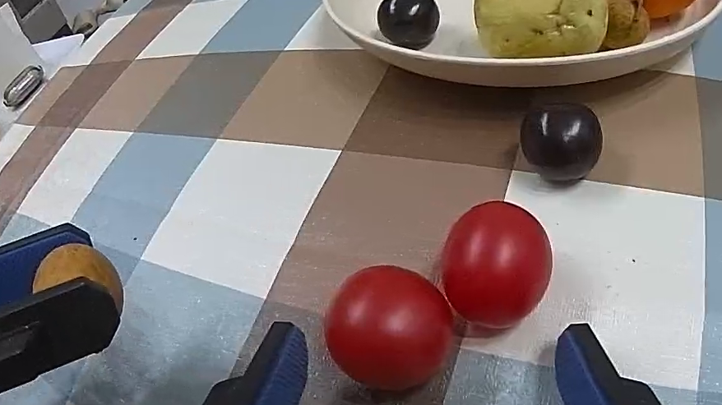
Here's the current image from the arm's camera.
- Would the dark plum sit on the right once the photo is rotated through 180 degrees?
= no
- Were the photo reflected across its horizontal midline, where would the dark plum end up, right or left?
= right
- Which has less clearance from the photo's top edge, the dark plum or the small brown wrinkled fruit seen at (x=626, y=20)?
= the small brown wrinkled fruit
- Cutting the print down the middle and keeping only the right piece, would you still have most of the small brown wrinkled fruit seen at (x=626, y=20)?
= yes
